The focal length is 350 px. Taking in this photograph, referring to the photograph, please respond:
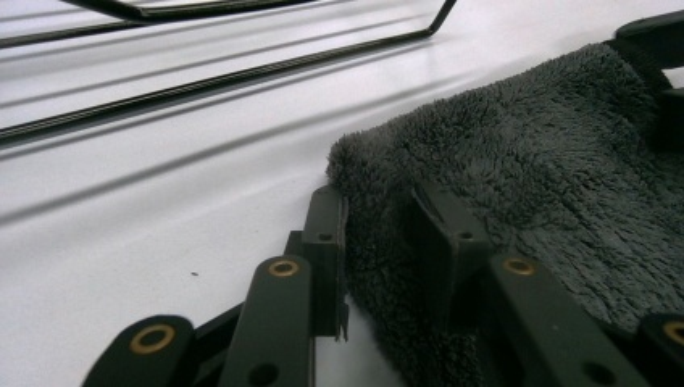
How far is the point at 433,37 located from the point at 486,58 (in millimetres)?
28

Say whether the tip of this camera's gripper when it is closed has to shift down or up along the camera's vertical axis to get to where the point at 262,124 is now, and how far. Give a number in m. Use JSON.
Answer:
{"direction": "up", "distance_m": 0.031}

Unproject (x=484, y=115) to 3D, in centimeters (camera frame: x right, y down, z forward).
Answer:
(4.3, -2.3, 10.5)

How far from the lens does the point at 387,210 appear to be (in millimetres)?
92

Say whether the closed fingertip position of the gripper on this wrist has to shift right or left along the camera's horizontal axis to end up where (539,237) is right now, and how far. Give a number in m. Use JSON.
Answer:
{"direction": "right", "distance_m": 0.043}

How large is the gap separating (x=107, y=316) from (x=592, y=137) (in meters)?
0.155

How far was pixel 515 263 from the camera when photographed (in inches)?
2.65

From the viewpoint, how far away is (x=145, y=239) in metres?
0.099

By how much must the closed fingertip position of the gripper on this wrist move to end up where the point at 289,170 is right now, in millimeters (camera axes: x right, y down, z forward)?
(-28, -14, 6)

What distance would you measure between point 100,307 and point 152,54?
88 mm

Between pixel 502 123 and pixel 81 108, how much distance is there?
0.435 feet

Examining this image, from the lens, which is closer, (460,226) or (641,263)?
(460,226)

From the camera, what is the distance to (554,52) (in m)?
0.183

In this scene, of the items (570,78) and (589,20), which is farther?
(589,20)

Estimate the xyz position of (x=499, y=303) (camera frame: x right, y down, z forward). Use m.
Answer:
(0.028, 0.020, 0.061)

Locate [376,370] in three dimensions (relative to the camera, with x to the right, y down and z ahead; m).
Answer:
(0.009, 0.045, 0.088)

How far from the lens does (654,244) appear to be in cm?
9.9

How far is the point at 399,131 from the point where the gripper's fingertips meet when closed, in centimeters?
2.9

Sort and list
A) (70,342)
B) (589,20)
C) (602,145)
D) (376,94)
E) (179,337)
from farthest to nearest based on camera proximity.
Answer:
(589,20)
(376,94)
(602,145)
(70,342)
(179,337)

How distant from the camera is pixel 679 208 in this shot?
0.357 feet

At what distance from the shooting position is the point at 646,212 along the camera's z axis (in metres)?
0.104

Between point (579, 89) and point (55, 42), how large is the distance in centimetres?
18.3

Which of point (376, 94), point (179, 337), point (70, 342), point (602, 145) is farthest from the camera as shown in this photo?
point (376, 94)

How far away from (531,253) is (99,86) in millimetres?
143

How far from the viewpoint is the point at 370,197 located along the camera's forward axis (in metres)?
0.092

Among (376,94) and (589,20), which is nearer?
(376,94)

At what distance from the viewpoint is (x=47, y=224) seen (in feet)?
0.311
